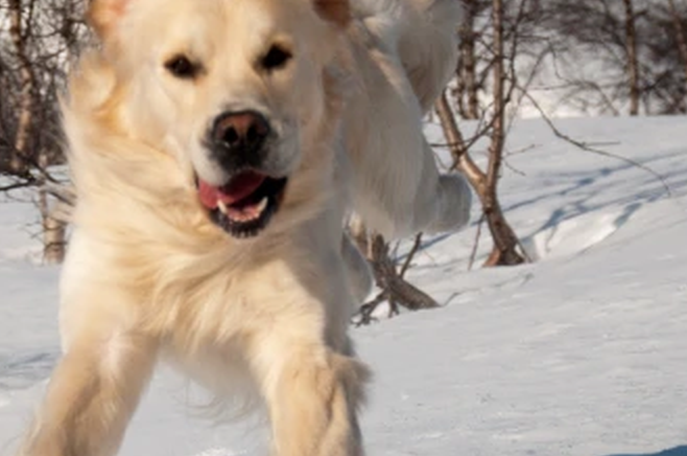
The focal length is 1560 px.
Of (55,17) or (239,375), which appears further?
(55,17)

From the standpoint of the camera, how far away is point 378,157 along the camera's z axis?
4.04 m

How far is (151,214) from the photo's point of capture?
10.7ft

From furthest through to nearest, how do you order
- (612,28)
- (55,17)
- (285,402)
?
(612,28)
(55,17)
(285,402)

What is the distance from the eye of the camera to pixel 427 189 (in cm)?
460

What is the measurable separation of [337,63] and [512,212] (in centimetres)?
892

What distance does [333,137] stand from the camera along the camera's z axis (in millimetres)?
3375

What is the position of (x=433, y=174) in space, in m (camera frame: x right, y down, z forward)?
(0.27, -0.16, 4.69)

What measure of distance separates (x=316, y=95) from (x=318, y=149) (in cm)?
12

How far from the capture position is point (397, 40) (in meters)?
4.24

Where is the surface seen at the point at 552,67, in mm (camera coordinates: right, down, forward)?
(3616, -2780, 27620)

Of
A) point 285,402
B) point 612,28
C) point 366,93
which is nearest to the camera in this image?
point 285,402

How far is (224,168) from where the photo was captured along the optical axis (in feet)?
10.00

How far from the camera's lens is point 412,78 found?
4560 millimetres

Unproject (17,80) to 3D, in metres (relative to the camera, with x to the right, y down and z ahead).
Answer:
(-2.36, -1.07, 11.15)

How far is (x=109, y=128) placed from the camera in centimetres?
342

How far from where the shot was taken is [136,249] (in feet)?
10.8

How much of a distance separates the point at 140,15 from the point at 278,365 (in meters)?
0.84

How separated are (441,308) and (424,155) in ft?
10.0

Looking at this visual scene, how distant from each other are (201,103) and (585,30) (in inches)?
945

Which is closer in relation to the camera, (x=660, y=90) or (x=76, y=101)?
(x=76, y=101)

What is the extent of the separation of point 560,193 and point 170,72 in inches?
386

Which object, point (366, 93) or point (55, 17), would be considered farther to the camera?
point (55, 17)
